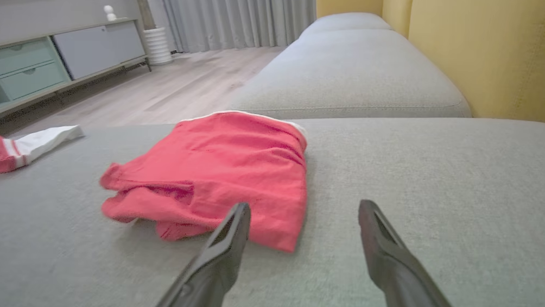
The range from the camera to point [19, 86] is 1.87 metres.
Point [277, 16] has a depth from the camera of 3.49 metres.
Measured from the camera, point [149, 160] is 0.26 metres away.
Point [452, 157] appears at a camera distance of 0.27 metres.
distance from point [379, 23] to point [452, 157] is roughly 1.65 metres
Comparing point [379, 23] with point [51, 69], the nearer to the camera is point [379, 23].
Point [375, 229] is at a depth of 0.09 metres.
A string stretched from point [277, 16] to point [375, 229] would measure 3.80 metres.
